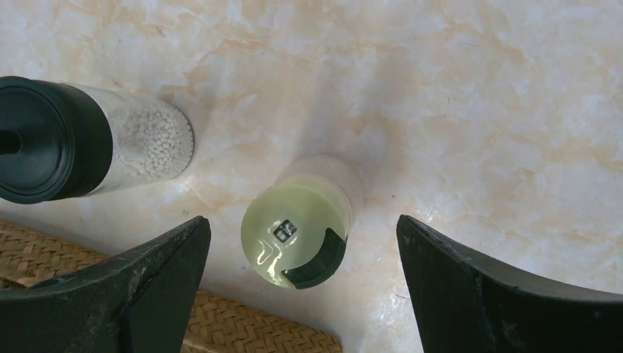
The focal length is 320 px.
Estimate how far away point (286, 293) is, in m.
0.26
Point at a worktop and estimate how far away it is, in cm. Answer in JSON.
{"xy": [477, 96], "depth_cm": 21.8}
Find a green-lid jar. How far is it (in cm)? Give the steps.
Pixel: (297, 236)
Opposite edges: (252, 202), (348, 237)
Size in the image = sqrt((348 - 252)^2 + (237 - 202)^2) = 102 px
Real size: about 4.4 cm
Depth = focal length * real size / size in the image = 320 * 4.4 / 102 = 13.8 cm
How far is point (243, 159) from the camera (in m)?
0.25
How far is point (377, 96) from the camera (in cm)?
22.8
